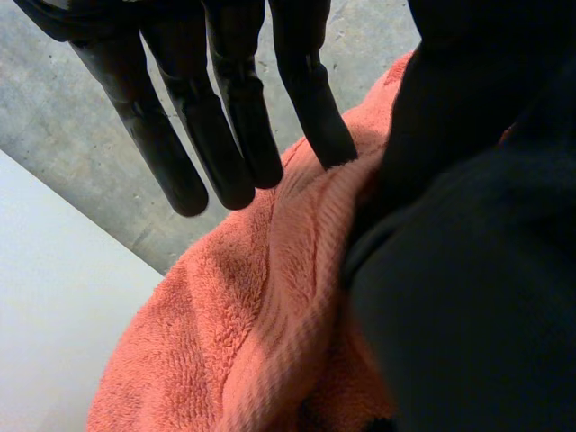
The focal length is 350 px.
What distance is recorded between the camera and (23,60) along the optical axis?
39.7cm

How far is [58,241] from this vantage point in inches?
15.17

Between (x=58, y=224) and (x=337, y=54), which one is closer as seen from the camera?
(x=58, y=224)

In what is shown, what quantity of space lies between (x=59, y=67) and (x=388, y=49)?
41.3 cm

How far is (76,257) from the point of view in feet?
1.27

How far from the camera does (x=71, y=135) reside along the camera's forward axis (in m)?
0.42

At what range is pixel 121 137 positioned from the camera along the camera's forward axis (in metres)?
0.43

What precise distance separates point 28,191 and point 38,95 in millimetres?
113

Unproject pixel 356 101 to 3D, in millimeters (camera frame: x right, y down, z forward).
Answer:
(93, -161, 483)

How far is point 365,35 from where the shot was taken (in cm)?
47.4

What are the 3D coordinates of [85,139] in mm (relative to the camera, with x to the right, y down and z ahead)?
(-245, -95, 421)

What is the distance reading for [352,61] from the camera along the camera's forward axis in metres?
0.47

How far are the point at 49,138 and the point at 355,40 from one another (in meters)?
0.40

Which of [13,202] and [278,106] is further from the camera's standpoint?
[278,106]

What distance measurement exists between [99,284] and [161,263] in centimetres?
8.7

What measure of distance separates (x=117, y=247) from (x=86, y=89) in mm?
190

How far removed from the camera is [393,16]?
0.48 meters

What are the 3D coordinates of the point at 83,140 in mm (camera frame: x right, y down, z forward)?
(-247, -94, 421)

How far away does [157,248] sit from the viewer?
45.6 centimetres

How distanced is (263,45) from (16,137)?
12.32 inches
